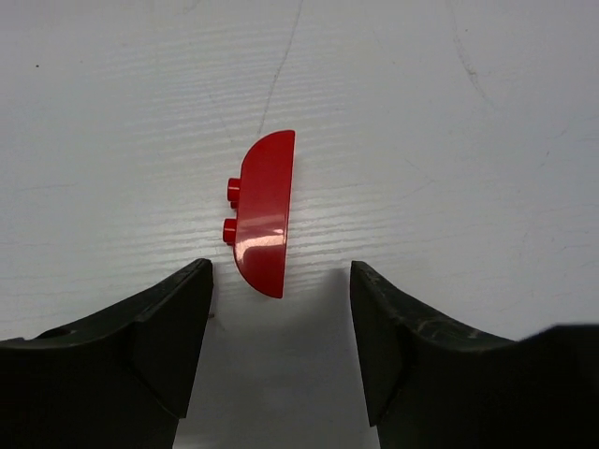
<question>Based on this photo, what's the distance between the spot at (35, 417) and the spot at (577, 241)? (in cm) A rough figure will do. Write numbers in words.</question>
<answer>twenty-two centimetres</answer>
<question>What's the depth to the spot at (138, 206)? (in cm) A rough figure will do. Write numbers in words.</question>
<answer>sixteen centimetres</answer>
<question>What is the direct line distance between the spot at (592, 137) and the spot at (138, 206)? (in cm) A rough figure will do. Write numbers in words.</question>
<answer>twenty-three centimetres</answer>
<question>I want to know how far the spot at (169, 231) is from the camera. (in cm) A rough figure will do. Write numbers in words.</question>
<answer>sixteen centimetres</answer>
<question>What's the distance to the spot at (577, 241) from the camera position? (in cm) A rough figure will do. Write numbers in words.</question>
<answer>eighteen centimetres</answer>
<question>Which of these two is further from the camera: the spot at (514, 157), the spot at (21, 272)?</question>
<answer>the spot at (514, 157)</answer>
<question>Checking: how far is the spot at (592, 137) from my camera right now? (in cm) A rough figure will do. Write numbers in words.</question>
<answer>nineteen centimetres</answer>
